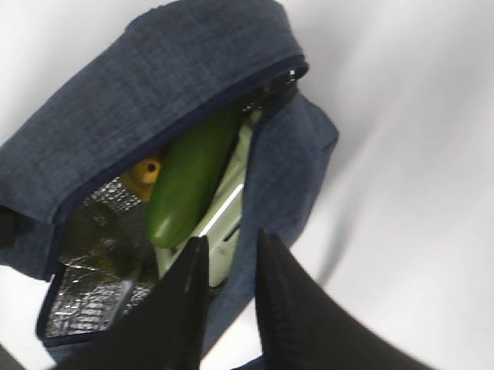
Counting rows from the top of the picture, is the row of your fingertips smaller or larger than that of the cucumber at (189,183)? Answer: Larger.
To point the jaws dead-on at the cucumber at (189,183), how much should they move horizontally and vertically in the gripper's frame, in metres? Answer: 0.025 m to the left and 0.035 m down.
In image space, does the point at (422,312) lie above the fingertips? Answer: No.
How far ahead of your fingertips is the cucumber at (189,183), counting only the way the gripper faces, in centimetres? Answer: 13.4 cm.
